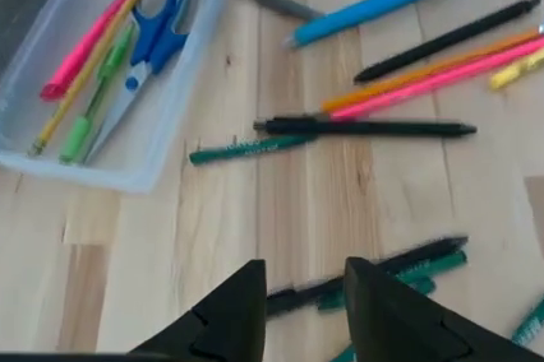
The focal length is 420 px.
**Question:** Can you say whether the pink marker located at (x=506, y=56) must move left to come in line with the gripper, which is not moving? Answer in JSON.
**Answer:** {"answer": true}

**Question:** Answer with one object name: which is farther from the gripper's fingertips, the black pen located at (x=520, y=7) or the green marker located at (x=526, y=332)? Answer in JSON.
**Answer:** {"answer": "black pen"}

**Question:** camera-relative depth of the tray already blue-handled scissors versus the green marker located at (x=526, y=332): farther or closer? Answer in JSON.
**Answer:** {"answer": "farther"}

